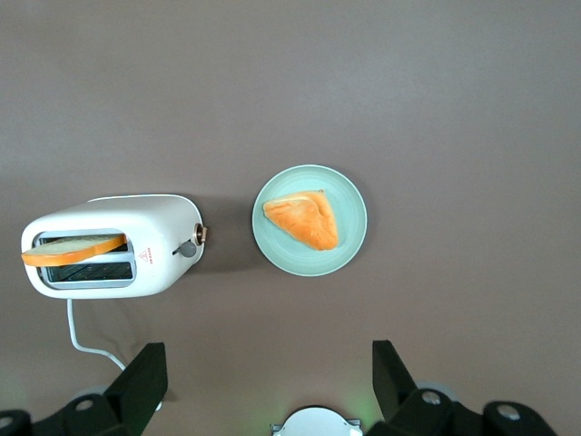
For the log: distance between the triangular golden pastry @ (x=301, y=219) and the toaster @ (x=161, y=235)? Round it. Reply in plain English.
I'd say 22 cm.
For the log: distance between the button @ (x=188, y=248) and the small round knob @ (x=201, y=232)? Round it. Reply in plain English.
I'd say 10 cm.
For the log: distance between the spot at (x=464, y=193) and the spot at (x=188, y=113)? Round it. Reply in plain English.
I'd say 50 cm.
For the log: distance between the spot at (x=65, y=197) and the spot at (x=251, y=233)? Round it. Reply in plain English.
I'd say 35 cm.
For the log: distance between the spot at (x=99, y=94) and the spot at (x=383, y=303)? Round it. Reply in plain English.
I'd say 64 cm.
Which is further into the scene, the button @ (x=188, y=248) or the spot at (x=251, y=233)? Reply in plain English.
The spot at (x=251, y=233) sits farther back.
